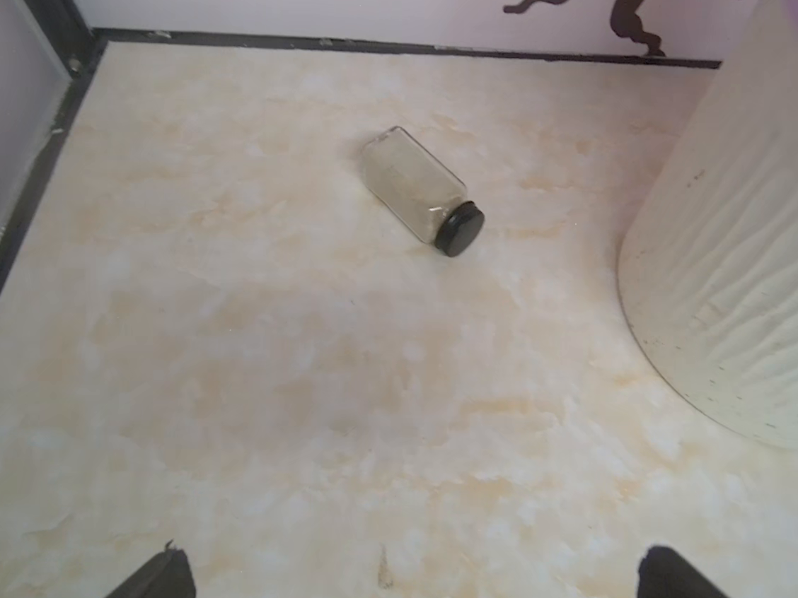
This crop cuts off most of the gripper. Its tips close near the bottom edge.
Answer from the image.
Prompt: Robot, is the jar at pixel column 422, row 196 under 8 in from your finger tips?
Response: No.

